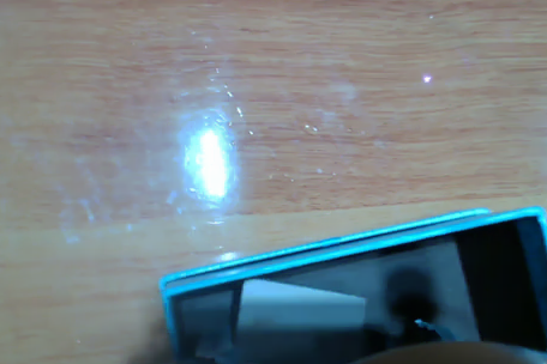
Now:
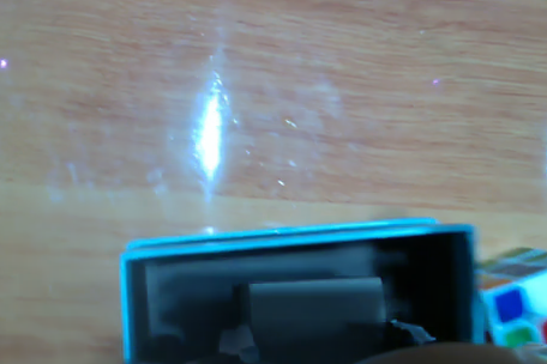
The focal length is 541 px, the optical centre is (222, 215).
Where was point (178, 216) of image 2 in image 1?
[205, 242]
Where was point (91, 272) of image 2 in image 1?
[120, 316]
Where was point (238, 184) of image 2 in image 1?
[264, 200]
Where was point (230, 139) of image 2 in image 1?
[249, 153]
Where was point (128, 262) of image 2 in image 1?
[170, 299]
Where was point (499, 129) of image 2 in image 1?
[527, 107]
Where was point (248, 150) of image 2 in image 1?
[270, 162]
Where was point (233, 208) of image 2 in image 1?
[263, 226]
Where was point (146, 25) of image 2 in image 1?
[146, 46]
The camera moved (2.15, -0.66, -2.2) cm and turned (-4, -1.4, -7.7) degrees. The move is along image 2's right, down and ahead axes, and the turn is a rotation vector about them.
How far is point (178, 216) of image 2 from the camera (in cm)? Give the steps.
Same point in image 1: (205, 242)
Lens distortion: small
With the camera's turn undone = (205, 242) rotated by (4, 1.4, 7.7) degrees = (217, 203)
Parallax in x = 217 - 178 = 39 px
Pixels from centre = 217 - 222 = -5 px
Depth = (focal length * move right - pixels from centre * move ahead) / parallax = (541 * 2.15 - (-5) * (-2.2)) / 39 = (1163.15 - 11) / 39 = 1152.15 / 39 = 29.5 cm
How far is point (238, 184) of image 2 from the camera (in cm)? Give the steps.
Same point in image 1: (264, 200)
Lens distortion: small
With the camera's turn undone = (264, 200) rotated by (4, 1.4, 7.7) degrees = (282, 169)
Parallax in x = 282 - 238 = 44 px
Pixels from centre = 282 - 222 = 60 px
Depth = (focal length * move right - pixels from centre * move ahead) / parallax = (541 * 2.15 - 60 * (-2.2)) / 44 = (1163.15 - (-132)) / 44 = 1295.15 / 44 = 29.4 cm
